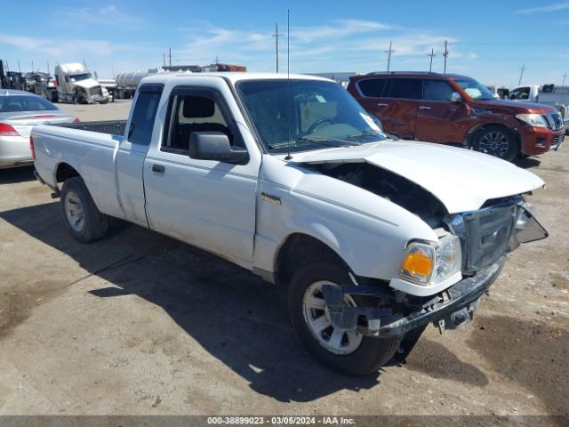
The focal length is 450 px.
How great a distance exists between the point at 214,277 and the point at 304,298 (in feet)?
5.65

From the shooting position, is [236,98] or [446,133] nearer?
[236,98]

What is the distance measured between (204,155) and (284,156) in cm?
60

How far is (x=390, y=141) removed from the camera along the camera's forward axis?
13.5ft

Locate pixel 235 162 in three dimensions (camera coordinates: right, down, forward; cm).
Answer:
(-38, -39, 349)

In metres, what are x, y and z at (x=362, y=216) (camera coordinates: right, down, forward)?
(0.48, 0.02, 2.79)

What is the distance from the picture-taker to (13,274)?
15.9ft

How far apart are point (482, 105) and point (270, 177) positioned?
8.37m

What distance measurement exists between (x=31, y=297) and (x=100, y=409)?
6.43 feet

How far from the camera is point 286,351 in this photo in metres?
3.48

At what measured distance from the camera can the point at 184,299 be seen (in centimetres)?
427

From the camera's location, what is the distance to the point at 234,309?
4113mm

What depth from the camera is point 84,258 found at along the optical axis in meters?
5.23

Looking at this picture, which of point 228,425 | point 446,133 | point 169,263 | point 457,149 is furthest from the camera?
point 446,133

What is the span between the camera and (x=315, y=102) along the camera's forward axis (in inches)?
165

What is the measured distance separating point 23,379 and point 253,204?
2013 millimetres

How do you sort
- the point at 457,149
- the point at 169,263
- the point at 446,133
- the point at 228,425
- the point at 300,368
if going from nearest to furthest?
the point at 228,425
the point at 300,368
the point at 457,149
the point at 169,263
the point at 446,133

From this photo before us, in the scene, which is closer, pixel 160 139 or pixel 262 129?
pixel 262 129

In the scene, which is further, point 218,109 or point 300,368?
point 218,109

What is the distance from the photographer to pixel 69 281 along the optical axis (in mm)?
4645

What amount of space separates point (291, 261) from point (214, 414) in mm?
1232

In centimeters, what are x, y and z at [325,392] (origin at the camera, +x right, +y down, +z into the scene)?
(28, 120, 304)

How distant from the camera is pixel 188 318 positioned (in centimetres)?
394
